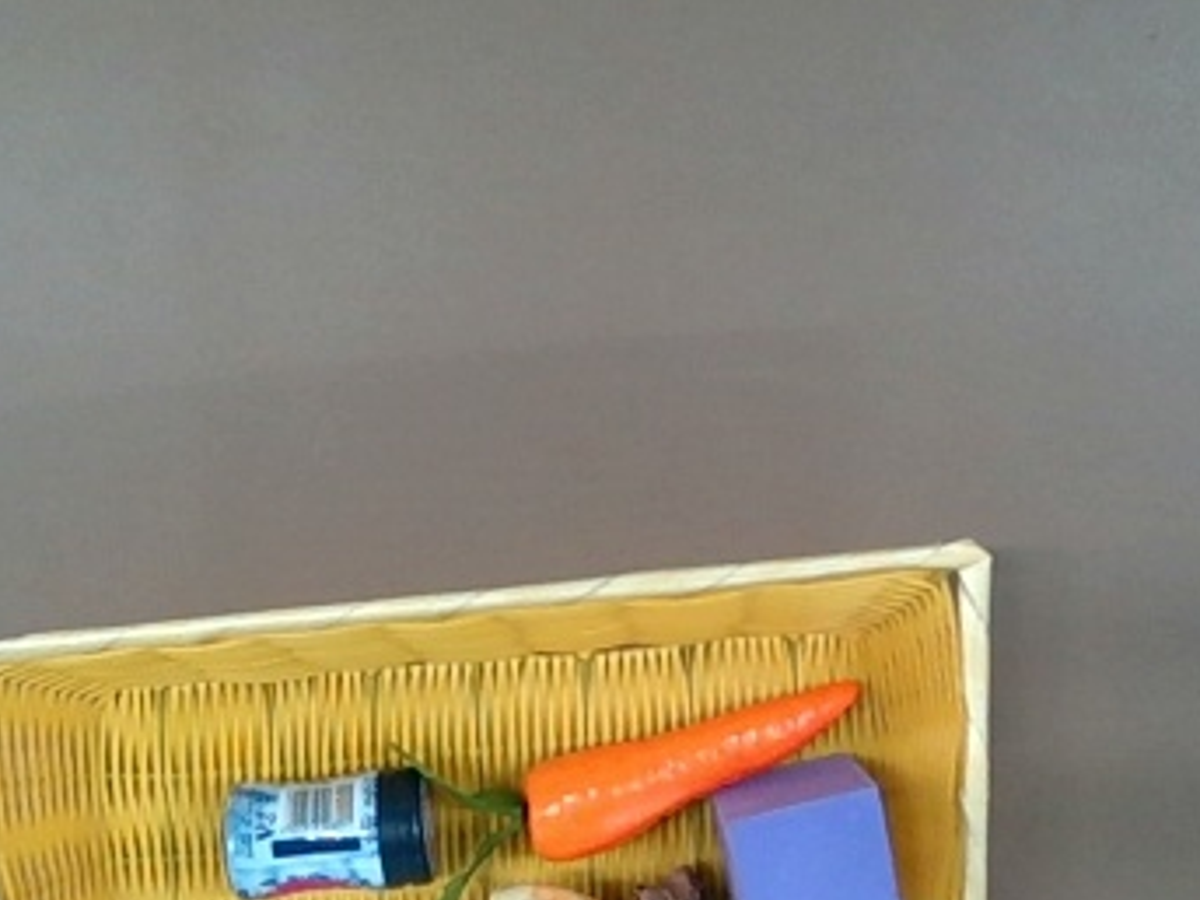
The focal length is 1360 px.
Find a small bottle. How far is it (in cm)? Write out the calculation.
Pixel: (358, 831)
Opposite edges: (224, 843), (433, 825)
Apparent span = sqrt((433 - 224)**2 + (843 - 825)**2) = 210 px
Real span ~ 8.1 cm
Depth = focal length * real span / apparent span = 1360 * 8.1 / 210 = 52.5 cm
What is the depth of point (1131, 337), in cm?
52.6
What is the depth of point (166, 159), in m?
0.52
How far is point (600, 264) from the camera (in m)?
0.53
